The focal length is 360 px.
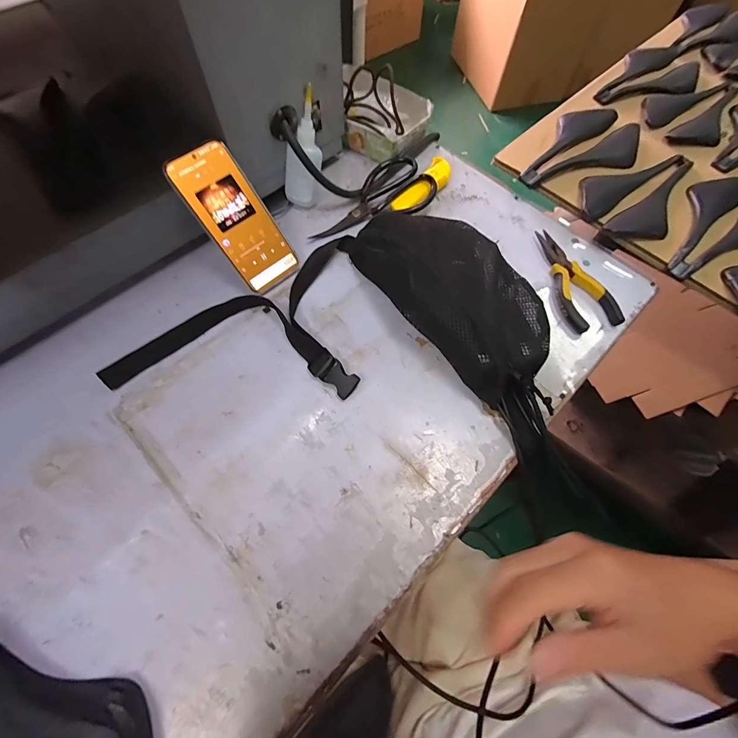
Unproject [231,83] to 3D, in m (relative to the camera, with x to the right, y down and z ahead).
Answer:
(-0.142, -0.294, 0.366)

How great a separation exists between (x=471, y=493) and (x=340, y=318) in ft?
0.80

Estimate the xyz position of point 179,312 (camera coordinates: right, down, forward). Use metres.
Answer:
(-0.231, -0.069, 0.433)

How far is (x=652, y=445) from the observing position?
1.06m

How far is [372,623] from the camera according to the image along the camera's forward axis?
30.8 cm

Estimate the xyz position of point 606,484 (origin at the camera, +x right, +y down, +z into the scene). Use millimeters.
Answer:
(695, 339, 1048)

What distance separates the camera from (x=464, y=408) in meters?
0.39

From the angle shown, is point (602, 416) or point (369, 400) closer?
point (369, 400)

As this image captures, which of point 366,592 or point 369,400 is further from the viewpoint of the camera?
point 369,400

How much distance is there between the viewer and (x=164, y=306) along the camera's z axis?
438 millimetres

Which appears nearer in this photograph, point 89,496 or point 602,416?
point 89,496

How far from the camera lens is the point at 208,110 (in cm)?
38.3

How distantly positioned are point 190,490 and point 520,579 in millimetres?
298

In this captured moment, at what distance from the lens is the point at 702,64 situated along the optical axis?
2.241ft

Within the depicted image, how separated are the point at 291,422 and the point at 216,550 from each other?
5.33 inches

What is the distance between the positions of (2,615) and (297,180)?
54.1cm

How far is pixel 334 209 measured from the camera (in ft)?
1.68

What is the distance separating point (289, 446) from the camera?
37.0 centimetres

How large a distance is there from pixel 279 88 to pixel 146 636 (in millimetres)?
562

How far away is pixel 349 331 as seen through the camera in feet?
1.41

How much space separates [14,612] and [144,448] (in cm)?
15.9

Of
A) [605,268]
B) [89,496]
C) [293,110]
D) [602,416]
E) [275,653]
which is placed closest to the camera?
[275,653]

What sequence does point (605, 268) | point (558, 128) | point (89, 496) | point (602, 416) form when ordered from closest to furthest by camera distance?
point (89, 496) < point (605, 268) < point (558, 128) < point (602, 416)
